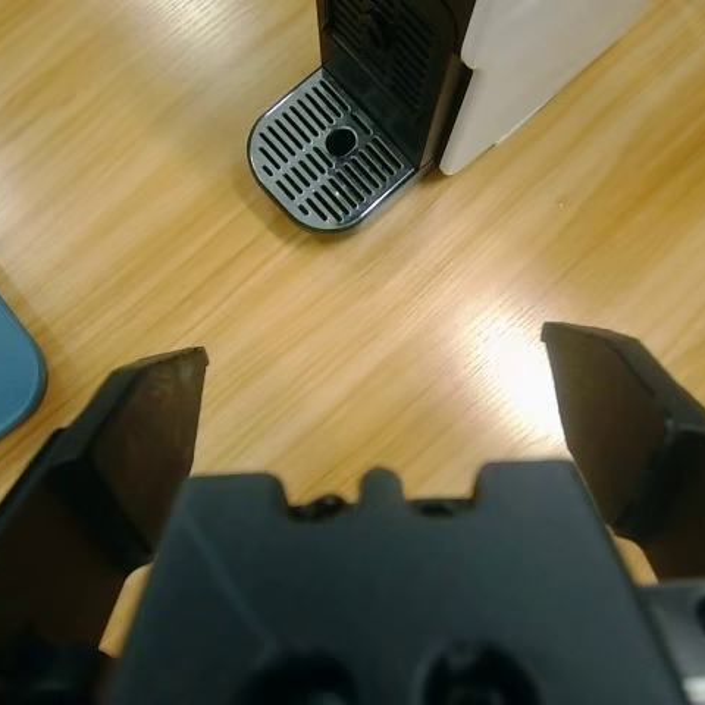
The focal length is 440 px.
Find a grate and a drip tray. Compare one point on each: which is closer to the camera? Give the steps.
Grate: pixel (385, 33), depth ≈ 19.6 cm
Drip tray: pixel (320, 154), depth ≈ 25.8 cm
Depths: 19.6 < 25.8
Answer: grate
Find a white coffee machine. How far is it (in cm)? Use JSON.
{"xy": [422, 84], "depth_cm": 20.2}
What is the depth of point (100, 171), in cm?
27.3
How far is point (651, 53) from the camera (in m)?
0.300
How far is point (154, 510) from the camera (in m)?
0.091
